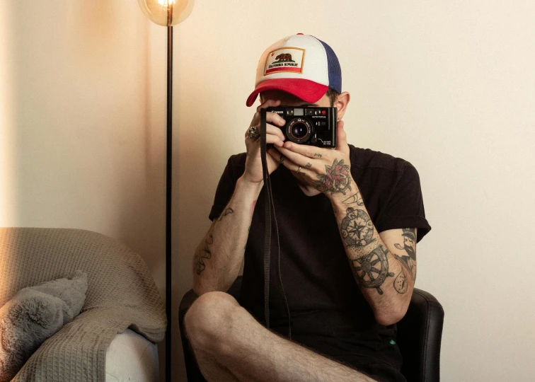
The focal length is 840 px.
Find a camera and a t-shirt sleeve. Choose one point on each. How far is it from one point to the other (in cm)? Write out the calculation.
Camera: pixel (308, 124), depth ≈ 162.9 cm
T-shirt sleeve: pixel (405, 205), depth ≈ 168.6 cm
Offset in the image plane ≈ 25.3 cm
Depth offset = 168.6 - 162.9 = 5.7 cm
Straight-line distance = √(offset in the image plane² + depth offset²) = √(25.3² + 5.7²) = 25.9 cm
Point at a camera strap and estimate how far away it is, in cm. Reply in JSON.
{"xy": [268, 231], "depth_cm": 167.6}
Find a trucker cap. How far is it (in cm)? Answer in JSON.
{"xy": [298, 68], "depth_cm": 171.7}
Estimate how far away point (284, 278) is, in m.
1.709
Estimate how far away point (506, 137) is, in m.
2.063
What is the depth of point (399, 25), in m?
2.073
